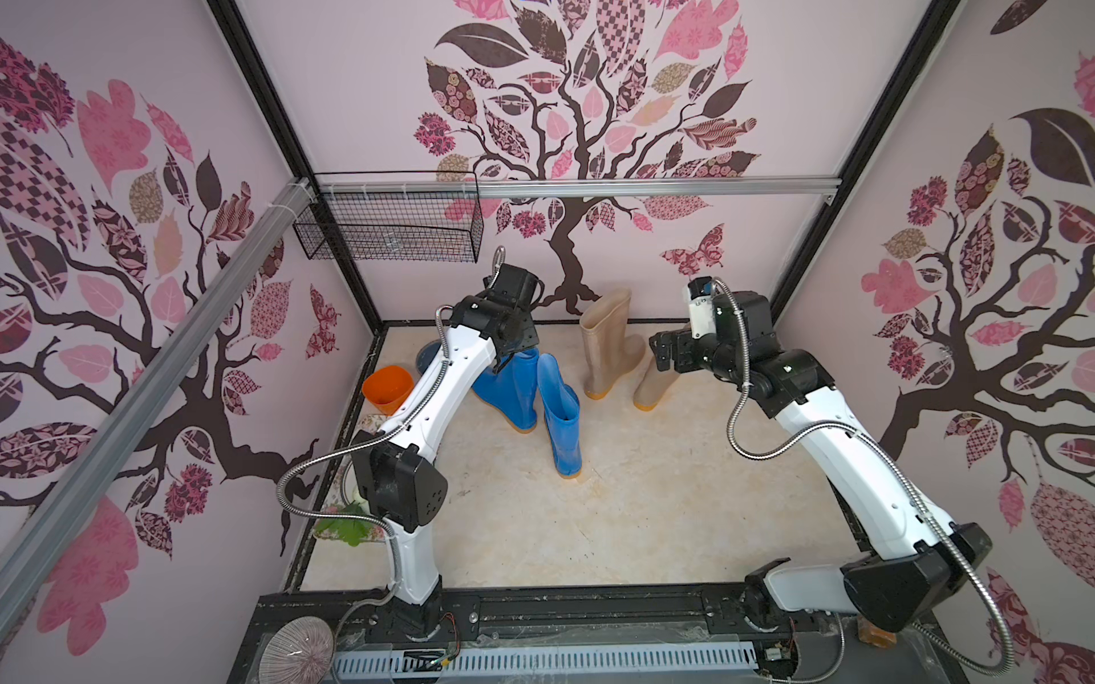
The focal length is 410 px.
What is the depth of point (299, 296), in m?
0.86
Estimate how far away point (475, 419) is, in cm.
102.5
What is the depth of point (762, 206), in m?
1.02
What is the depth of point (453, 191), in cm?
92.7
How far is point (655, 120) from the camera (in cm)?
85.2
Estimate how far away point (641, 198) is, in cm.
99.4
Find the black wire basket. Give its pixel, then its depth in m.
(361, 215), 0.966 m
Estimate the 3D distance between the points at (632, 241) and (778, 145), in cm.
37.5
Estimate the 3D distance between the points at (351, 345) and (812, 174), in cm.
119.6
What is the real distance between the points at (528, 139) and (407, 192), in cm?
29.4
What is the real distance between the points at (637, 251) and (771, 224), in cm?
34.6
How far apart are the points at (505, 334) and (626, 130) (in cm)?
57.3
